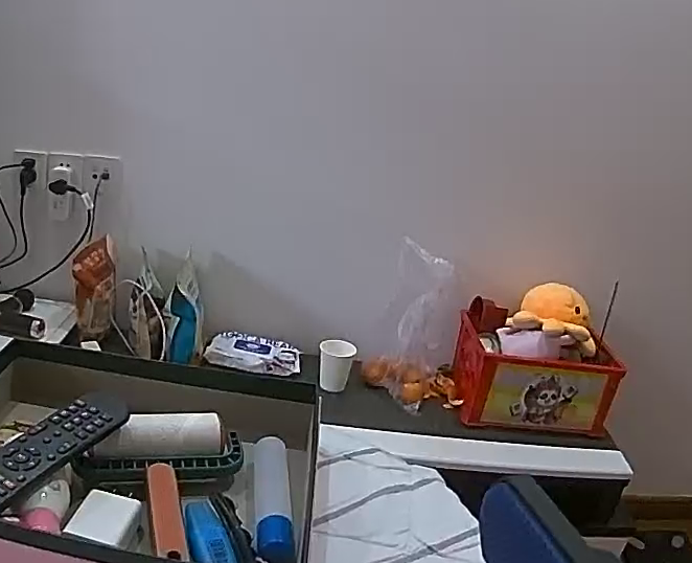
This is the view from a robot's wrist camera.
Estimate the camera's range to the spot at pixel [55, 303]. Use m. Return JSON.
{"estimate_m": 1.31}

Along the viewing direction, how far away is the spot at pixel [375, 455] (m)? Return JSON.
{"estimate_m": 0.54}

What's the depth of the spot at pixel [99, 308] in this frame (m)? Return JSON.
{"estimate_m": 1.27}

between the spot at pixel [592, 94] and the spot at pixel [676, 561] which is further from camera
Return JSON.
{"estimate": "spot at pixel [676, 561]"}

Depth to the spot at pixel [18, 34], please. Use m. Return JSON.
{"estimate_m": 1.16}

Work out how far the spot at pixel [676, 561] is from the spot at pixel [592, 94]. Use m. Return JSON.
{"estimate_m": 1.17}

